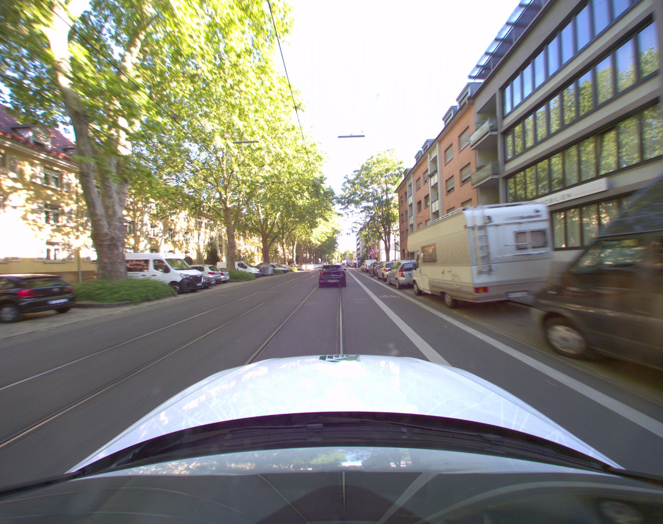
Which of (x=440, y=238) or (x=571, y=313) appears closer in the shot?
(x=571, y=313)

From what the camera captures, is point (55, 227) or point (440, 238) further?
point (55, 227)

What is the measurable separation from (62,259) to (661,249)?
31621 millimetres

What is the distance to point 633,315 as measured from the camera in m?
3.01

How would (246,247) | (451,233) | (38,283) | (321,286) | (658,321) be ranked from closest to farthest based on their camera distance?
(658,321) < (451,233) < (38,283) < (321,286) < (246,247)

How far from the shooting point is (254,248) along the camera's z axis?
64819 mm

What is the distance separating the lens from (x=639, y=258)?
2895 mm

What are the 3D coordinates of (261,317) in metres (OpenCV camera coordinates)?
(-2.15, 1.61, 7.11)

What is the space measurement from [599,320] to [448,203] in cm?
2251

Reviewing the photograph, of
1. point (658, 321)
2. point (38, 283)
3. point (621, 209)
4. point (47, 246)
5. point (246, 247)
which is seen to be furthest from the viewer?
point (246, 247)

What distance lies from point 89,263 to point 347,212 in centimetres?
3654

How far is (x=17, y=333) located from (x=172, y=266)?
8.20 meters

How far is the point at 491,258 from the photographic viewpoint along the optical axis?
21.4 feet

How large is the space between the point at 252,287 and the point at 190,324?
10442 millimetres

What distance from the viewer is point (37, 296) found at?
7.86m

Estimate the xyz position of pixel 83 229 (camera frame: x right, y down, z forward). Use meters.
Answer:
(-22.49, -2.74, 22.08)

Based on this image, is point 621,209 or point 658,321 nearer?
point 658,321

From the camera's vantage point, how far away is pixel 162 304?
1099 cm

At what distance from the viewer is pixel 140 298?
11.1 m

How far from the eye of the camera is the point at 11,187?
57.0ft

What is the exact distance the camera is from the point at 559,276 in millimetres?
3820

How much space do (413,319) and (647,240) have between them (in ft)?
14.4

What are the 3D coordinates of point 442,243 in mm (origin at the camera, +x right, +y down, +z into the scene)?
(3412, -530, 7922)
